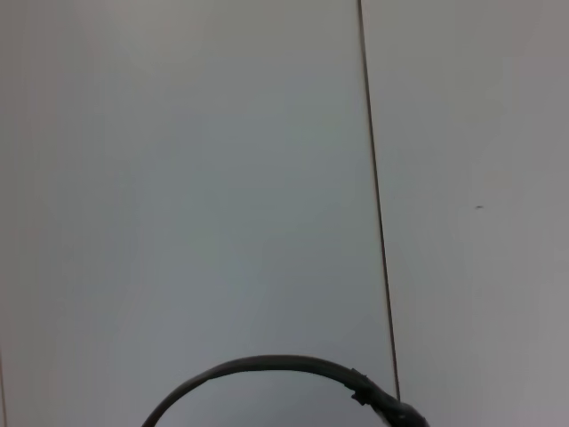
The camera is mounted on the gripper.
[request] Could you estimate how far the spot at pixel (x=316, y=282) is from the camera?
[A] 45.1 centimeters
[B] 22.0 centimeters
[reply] [A]
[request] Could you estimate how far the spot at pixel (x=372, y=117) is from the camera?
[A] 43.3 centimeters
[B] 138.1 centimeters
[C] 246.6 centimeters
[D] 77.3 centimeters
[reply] [A]
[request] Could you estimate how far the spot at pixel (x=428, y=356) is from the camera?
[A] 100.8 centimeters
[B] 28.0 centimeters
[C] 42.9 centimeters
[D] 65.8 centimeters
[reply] [C]
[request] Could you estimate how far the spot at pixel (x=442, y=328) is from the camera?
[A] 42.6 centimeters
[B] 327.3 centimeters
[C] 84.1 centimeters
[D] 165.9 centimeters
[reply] [A]
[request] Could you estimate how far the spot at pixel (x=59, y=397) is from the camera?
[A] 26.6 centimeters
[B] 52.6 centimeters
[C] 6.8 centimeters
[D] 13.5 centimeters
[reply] [B]
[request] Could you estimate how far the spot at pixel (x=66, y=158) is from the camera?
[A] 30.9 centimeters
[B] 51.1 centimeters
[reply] [B]
